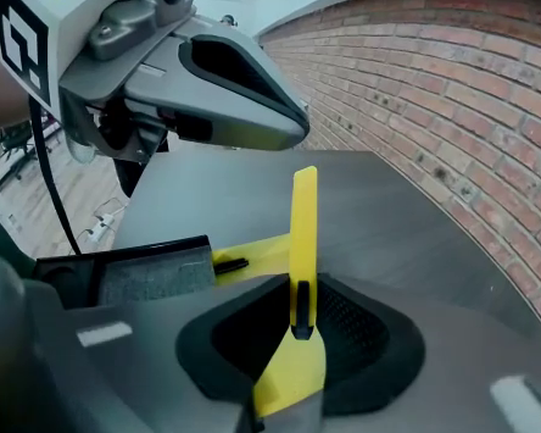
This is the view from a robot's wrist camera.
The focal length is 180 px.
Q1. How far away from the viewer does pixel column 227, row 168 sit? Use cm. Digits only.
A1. 46.8

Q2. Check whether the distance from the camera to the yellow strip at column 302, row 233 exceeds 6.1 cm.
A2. Yep

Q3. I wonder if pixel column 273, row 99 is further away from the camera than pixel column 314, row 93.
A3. Nope

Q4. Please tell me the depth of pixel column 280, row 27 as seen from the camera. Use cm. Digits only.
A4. 147.9

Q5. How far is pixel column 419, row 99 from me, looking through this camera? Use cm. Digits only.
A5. 39.8

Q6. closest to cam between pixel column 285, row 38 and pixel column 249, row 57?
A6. pixel column 249, row 57

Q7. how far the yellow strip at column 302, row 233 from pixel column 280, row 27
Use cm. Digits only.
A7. 255.0

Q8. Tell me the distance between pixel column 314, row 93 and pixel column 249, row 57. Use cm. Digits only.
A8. 123.5

